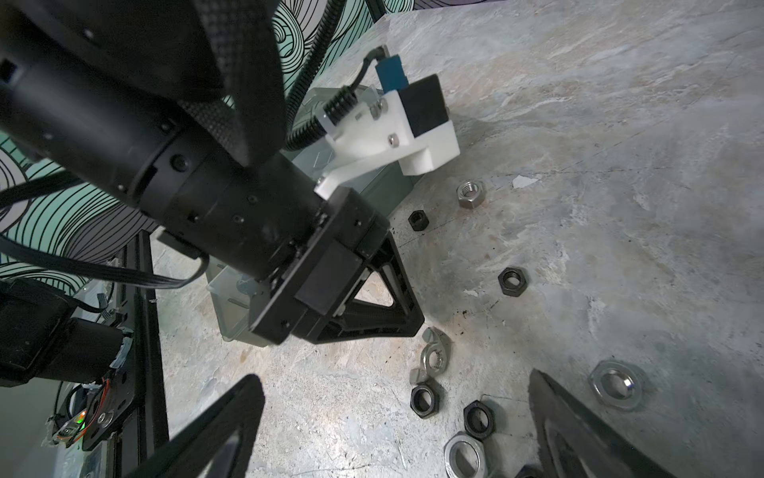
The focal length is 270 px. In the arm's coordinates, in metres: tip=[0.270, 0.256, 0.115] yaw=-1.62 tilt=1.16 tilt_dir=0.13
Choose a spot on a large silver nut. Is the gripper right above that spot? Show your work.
Large silver nut: at (616, 382)
Spot straight below the gripper: (454, 420)
Error right in the picture ≈ 0.095 m
Error up in the picture ≈ 0.012 m
Picture right, in the arm's axes = (cos(yaw), sin(yaw)) = (cos(-1.62), sin(-1.62)) = (-0.049, -0.999)
Picture up, in the arm's axes = (-sin(yaw), cos(yaw)) = (0.999, -0.049)
Move = error right × picture right + error up × picture up = 0.095 × (-0.049, -0.999) + 0.012 × (0.999, -0.049) = (0.007, -0.095) m
New position = tip + move = (0.270, 0.256) + (0.007, -0.095) = (0.277, 0.161) m
Distance to move = √(0.007² + (-0.095)²) = 0.095 m
Lined up (within 0.02 m)? 0.095 ≥ 0.02, so no
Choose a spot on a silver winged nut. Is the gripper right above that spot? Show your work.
Silver winged nut: at (434, 351)
Spot straight below the gripper: (454, 420)
Error right in the picture ≈ -0.007 m
Error up in the picture ≈ 0.039 m
Picture right, in the arm's axes = (cos(yaw), sin(yaw)) = (cos(-1.62), sin(-1.62)) = (-0.049, -0.999)
Picture up, in the arm's axes = (-sin(yaw), cos(yaw)) = (0.999, -0.049)
Move = error right × picture right + error up × picture up = -0.007 × (-0.049, -0.999) + 0.039 × (0.999, -0.049) = (0.039, 0.005) m
New position = tip + move = (0.270, 0.256) + (0.039, 0.005) = (0.309, 0.261) m
Distance to move = √(0.039² + 0.005²) = 0.039 m
Lined up (within 0.02 m)? 0.039 ≥ 0.02, so no
